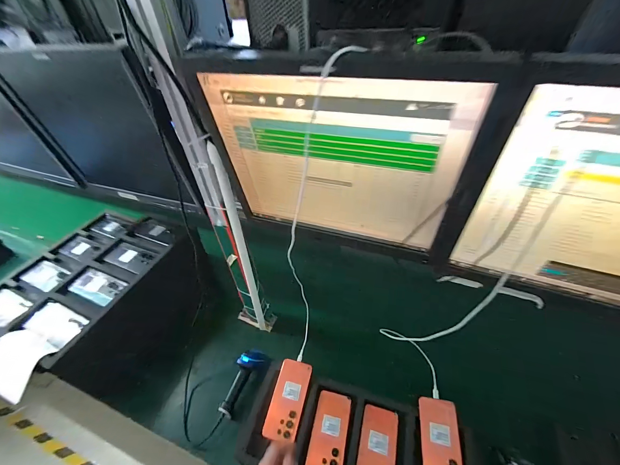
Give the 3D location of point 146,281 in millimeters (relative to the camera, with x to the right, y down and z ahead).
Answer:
(-470, 140, 775)

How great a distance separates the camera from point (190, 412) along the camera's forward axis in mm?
700

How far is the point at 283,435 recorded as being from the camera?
608mm

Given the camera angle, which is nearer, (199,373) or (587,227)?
(587,227)

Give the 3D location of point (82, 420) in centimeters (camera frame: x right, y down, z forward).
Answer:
(-112.6, 92.9, 133.7)

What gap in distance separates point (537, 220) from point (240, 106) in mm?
406

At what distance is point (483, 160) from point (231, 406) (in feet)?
2.43

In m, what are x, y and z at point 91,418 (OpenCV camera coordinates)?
(-1.090, 0.925, 1.345)

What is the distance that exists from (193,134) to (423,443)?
2.517ft

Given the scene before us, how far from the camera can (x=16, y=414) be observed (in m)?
1.34

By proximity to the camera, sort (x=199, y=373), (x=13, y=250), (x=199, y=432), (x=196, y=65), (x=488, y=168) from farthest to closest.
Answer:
(x=13, y=250) > (x=199, y=373) > (x=199, y=432) > (x=196, y=65) > (x=488, y=168)

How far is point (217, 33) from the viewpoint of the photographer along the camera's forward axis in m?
0.68

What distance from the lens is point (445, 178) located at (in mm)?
338

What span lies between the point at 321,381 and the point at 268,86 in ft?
2.16

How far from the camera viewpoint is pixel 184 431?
674mm

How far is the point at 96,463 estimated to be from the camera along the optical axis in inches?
47.36

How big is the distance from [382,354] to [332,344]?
128mm

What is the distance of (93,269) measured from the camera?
2.676ft

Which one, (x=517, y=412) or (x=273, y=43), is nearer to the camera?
(x=273, y=43)

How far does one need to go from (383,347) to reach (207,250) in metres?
0.63

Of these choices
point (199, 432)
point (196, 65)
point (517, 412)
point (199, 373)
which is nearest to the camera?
point (196, 65)

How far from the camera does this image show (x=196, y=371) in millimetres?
762

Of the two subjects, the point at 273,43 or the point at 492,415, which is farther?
the point at 492,415
